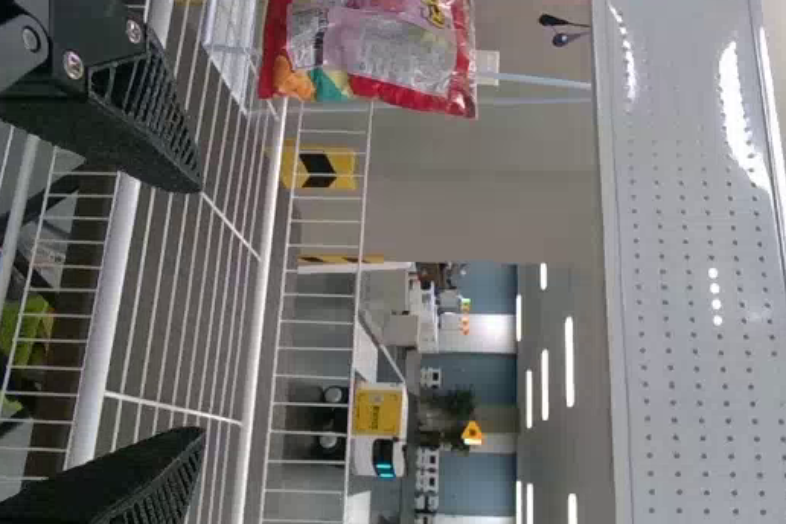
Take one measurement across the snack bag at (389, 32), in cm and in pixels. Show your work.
True size ≈ 21.1 cm
Opposite edges: (266, 21), (472, 40)
Apparent size = √((472 - 266)² + (40 - 21)²) = 207 px
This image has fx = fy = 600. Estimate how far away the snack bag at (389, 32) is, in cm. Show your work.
Distance from the camera = focal length × true size / apparent size = 600 × 21.1 / 207 = 61.2 cm
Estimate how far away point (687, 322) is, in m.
0.58
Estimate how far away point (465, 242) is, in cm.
224.1
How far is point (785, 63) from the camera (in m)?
1.76
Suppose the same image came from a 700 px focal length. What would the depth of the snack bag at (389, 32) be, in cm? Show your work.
Distance from the camera = focal length × true size / apparent size = 700 × 21.1 / 207 = 71.4 cm
